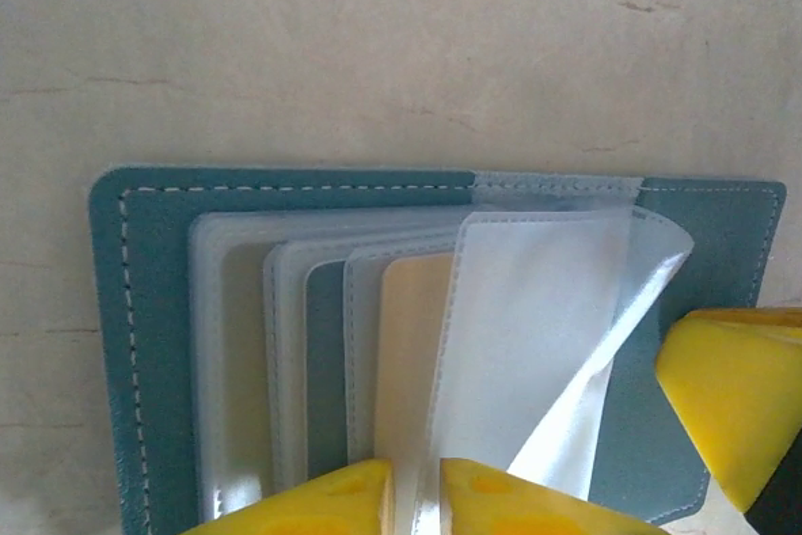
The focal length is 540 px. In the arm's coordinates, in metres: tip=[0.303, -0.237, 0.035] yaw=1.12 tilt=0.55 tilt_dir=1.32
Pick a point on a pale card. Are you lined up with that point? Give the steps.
Pale card: at (413, 352)
Going straight down, the gripper lands at: (394, 463)
Error right in the image ≈ 0.004 m
Error up in the image ≈ 0.022 m
Image right, in the arm's axes = (cos(yaw), sin(yaw)) = (cos(1.12), sin(1.12)) = (0.436, 0.900)
Image up, in the arm's axes = (-sin(yaw), cos(yaw)) = (-0.900, 0.436)
Move = error right × image right + error up × image up = 0.004 × (0.436, 0.900) + 0.022 × (-0.900, 0.436) = (-0.018, 0.013) m
New position = tip + move = (0.303, -0.237) + (-0.018, 0.013) = (0.285, -0.224) m
Length of the move = √((-0.018)² + 0.013²) = 0.022 m
Lined up (within 0.02 m)? 0.022 ≥ 0.02, so no
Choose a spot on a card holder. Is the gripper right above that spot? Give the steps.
Card holder: at (147, 364)
Going straight down, the gripper lands at: (394, 463)
Error right in the image ≈ -0.037 m
Error up in the image ≈ 0.028 m
Image right, in the arm's axes = (cos(yaw), sin(yaw)) = (cos(1.12), sin(1.12)) = (0.436, 0.900)
Image up, in the arm's axes = (-sin(yaw), cos(yaw)) = (-0.900, 0.436)
Move = error right × image right + error up × image up = -0.037 × (0.436, 0.900) + 0.028 × (-0.900, 0.436) = (-0.041, -0.021) m
New position = tip + move = (0.303, -0.237) + (-0.041, -0.021) = (0.262, -0.258) m
Length of the move = √((-0.041)² + (-0.021)²) = 0.046 m
Lined up (within 0.02 m)? 0.046 ≥ 0.02, so no
